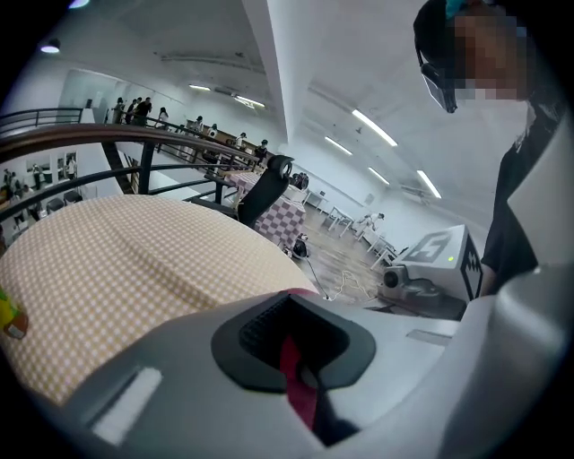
Prompt: Which object, the surface at (362, 260) or the surface at (192, 267), has more distance to the camera?
Response: surface at (362, 260)

Prompt: Which object, the surface at (361, 286) or the surface at (214, 246), has more distance to the camera?
Response: surface at (361, 286)

Prompt: Which object, the surface at (324, 236) or the surface at (184, 245), has more distance to the camera?
Response: surface at (324, 236)

Prompt: How much distance lies between the surface at (184, 245) and the surface at (362, 260), point to point? Answer in cm. Number only.
Response: 382.3

Prompt: What's the depth of the surface at (221, 247) in this frame? Answer in cm. Number only.
Response: 39.6

